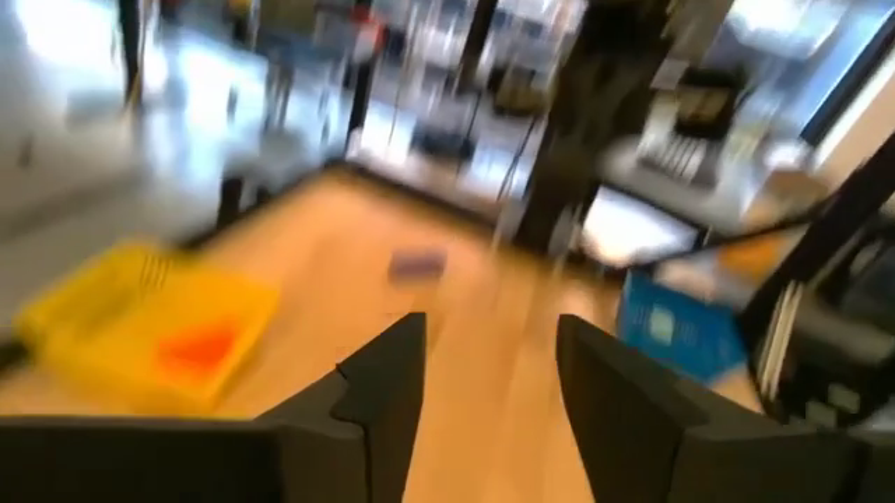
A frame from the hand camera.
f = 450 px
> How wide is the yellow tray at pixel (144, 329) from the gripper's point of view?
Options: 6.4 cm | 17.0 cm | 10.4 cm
17.0 cm
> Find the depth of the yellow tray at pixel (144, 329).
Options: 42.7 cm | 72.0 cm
42.7 cm
